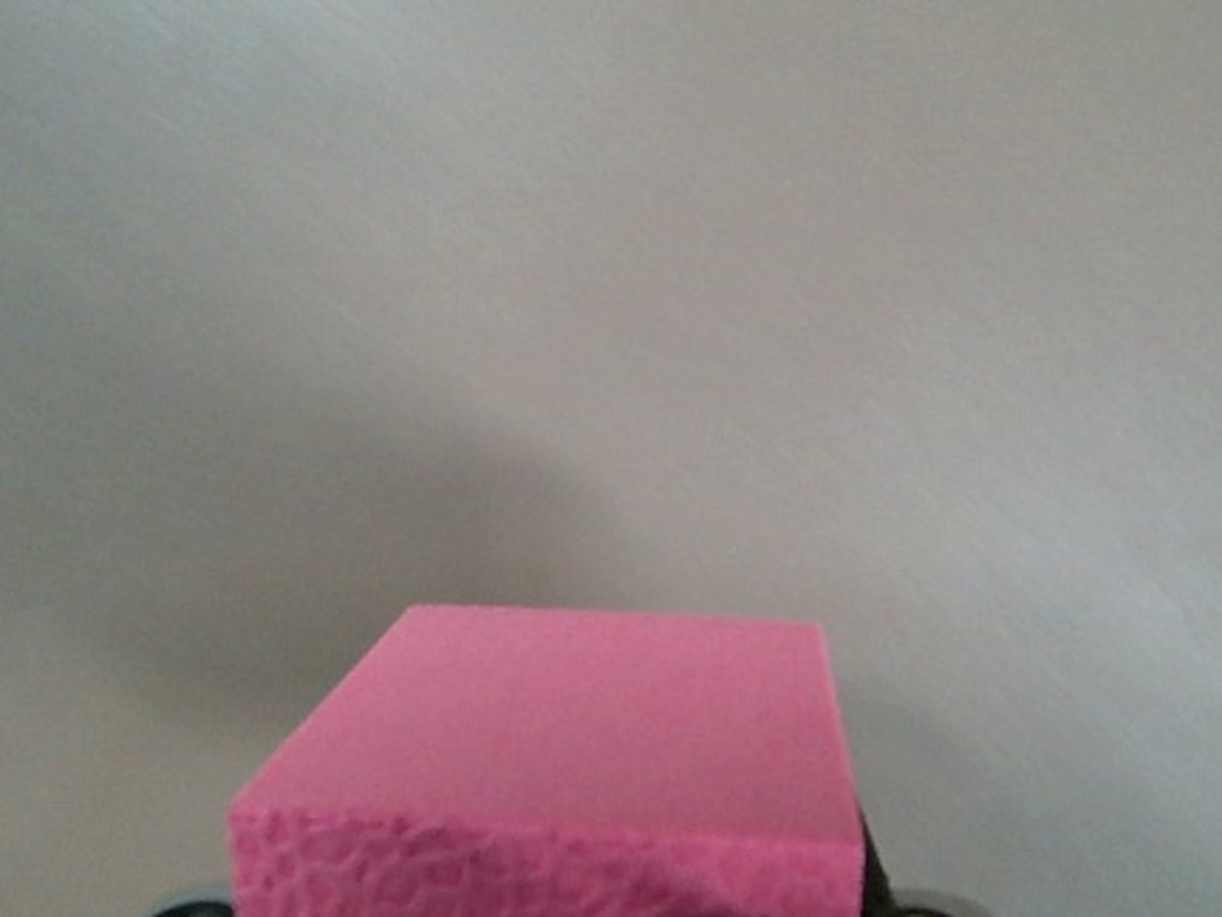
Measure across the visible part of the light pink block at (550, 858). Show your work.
Actual span ≈ 6.1 cm
Edge pixels: (233, 858), (861, 858)
Span in the image = 861 - 233 = 628 px
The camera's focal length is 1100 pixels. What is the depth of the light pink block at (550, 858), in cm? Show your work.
Depth = focal length · actual span / span in the image = 1100 · 6.1 / 628 = 10.7 cm
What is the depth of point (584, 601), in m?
0.231
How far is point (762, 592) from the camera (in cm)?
23.2
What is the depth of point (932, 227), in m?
0.226
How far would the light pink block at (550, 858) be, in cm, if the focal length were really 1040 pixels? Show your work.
Depth = focal length · actual span / span in the image = 1040 · 6.1 / 628 = 10.1 cm
